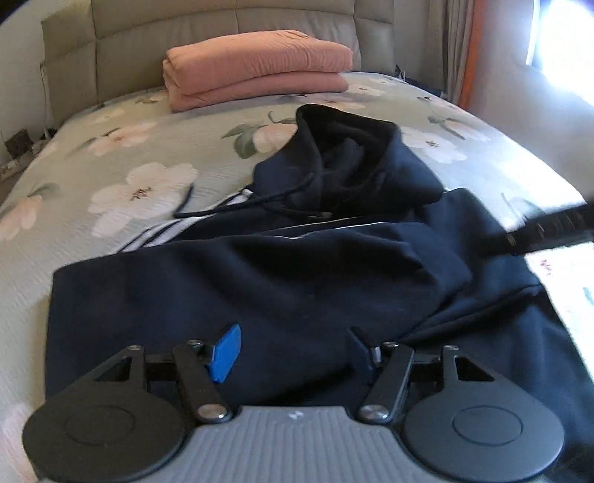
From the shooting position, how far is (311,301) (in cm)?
23.0

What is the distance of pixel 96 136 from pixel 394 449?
917 mm

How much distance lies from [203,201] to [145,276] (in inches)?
6.77

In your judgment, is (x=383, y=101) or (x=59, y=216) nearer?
(x=59, y=216)

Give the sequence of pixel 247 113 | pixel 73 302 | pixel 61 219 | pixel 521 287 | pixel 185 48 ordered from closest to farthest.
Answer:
pixel 73 302
pixel 521 287
pixel 61 219
pixel 247 113
pixel 185 48

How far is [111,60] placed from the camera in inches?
29.63

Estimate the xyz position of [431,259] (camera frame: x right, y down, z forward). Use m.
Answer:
(0.134, -0.004, 0.252)

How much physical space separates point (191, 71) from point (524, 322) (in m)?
0.90

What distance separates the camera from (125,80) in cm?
84.3

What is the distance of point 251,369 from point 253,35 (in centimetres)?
117.0

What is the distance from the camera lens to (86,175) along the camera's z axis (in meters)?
0.43

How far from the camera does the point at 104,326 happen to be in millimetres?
181

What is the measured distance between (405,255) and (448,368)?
6.92 inches

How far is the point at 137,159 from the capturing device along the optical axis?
460mm

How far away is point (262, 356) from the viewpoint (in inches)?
7.91

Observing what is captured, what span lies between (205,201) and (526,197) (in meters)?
0.65

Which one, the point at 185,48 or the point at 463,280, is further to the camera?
the point at 185,48

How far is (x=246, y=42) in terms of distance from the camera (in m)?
0.69

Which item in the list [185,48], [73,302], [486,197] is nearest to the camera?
[73,302]

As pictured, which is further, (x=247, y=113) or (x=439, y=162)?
(x=247, y=113)

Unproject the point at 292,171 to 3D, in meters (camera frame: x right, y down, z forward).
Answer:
(-0.006, -0.126, 0.366)

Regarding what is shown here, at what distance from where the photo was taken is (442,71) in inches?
54.48

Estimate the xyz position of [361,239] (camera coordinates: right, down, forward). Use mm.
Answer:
(58, -22, 243)
